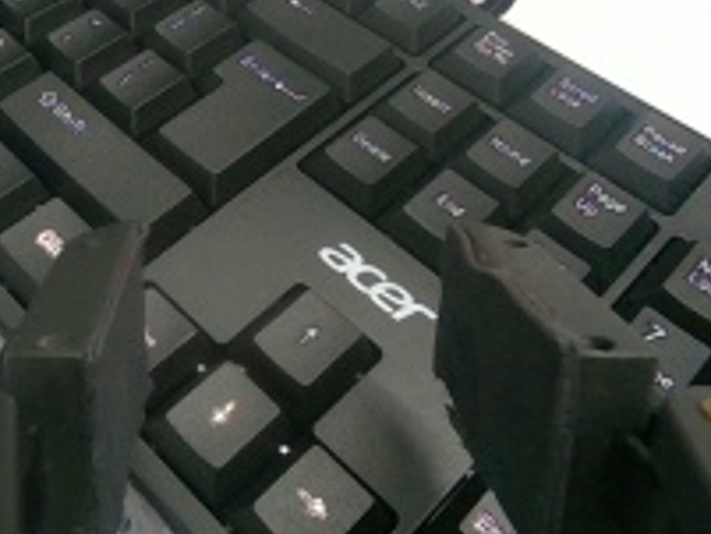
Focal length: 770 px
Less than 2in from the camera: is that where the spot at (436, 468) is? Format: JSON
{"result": false}

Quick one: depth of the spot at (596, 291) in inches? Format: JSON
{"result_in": 5.7}

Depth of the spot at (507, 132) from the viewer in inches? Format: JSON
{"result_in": 6.2}

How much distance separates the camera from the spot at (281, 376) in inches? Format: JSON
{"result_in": 4.8}

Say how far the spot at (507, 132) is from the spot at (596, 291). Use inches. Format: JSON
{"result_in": 1.4}

